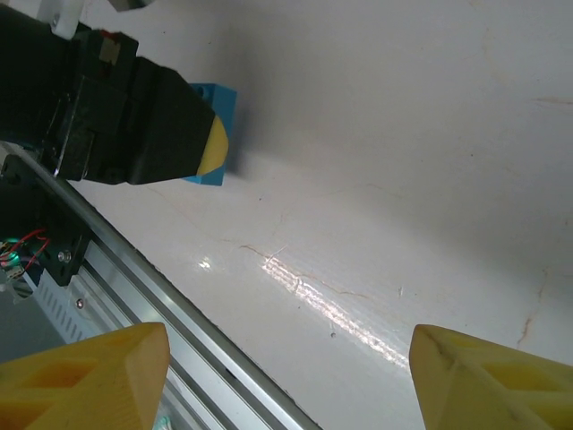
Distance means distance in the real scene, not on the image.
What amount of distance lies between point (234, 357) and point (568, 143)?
0.23 m

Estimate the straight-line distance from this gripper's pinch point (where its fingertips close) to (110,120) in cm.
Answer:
11.6

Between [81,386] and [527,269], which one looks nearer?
[81,386]

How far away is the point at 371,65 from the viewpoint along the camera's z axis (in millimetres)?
211

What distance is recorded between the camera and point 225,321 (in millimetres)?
257

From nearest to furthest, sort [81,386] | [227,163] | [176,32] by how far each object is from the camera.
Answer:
[81,386] < [227,163] < [176,32]

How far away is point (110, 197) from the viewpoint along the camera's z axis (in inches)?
13.24

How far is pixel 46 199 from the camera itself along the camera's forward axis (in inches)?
14.93

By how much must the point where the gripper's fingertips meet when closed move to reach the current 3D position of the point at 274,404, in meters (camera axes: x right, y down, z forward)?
(-0.008, 0.093, 0.139)

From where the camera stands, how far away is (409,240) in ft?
0.64

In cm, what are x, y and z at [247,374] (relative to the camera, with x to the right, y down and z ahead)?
(-2.6, 11.2, 24.6)

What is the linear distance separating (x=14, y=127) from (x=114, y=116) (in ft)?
0.14

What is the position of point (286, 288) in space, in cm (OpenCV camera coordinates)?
(0.1, 4.8, 23.2)

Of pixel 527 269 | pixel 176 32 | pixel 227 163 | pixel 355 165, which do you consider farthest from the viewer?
pixel 176 32

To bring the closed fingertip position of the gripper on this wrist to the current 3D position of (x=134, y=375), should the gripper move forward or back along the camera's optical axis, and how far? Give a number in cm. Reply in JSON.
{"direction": "back", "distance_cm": 1.8}

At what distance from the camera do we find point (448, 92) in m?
0.19

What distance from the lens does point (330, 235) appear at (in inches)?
8.59

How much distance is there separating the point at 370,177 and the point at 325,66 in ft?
0.26

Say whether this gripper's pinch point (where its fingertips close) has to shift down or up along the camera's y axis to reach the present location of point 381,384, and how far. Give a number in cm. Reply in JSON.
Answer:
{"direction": "down", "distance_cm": 6.2}

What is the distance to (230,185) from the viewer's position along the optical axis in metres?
0.26

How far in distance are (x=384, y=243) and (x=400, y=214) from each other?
0.061 feet

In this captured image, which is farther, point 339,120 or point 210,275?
point 210,275

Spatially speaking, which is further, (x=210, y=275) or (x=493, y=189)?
(x=210, y=275)

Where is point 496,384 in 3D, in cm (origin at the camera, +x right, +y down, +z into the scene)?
(3.8, 3.0, 6.3)

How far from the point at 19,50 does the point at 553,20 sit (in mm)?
236

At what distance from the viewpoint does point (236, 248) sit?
10.06 inches

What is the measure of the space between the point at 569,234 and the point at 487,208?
35 mm
